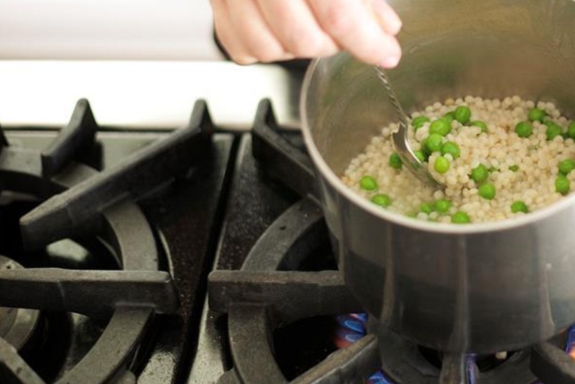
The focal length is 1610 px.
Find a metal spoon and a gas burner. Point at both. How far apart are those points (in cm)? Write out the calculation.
Metal spoon: pixel (405, 137), depth ~ 87.0 cm
Gas burner: pixel (482, 373), depth ~ 80.8 cm
Gap across the image ~ 12.5 cm
Depth gap = 87.0 - 80.8 = 6.2 cm
Straight-line distance = sqrt(gap across the image**2 + depth gap**2) = sqrt(12.5**2 + 6.2**2) = 14.0 cm
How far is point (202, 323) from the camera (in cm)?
82.7
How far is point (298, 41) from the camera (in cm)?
74.6
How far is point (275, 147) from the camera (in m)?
0.884
